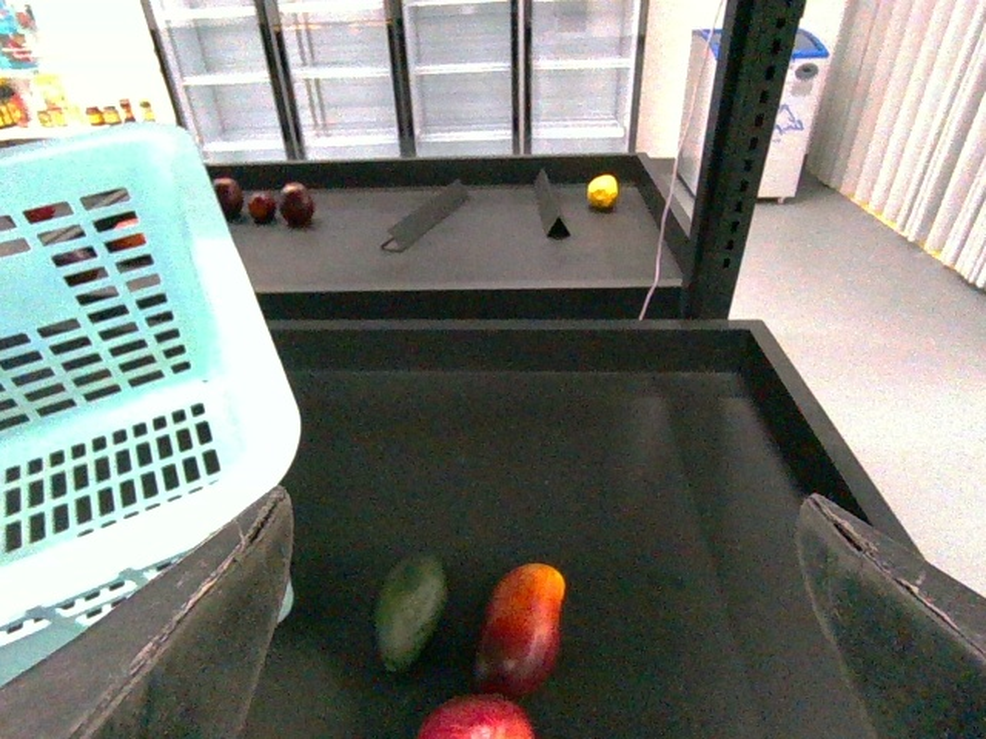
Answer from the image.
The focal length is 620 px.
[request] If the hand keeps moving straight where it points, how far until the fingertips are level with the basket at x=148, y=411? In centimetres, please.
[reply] It's 29.4 cm.
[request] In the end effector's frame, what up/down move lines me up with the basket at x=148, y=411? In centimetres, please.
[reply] It's 17.4 cm down in the gripper's frame.
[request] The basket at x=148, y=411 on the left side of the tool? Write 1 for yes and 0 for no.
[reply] 1
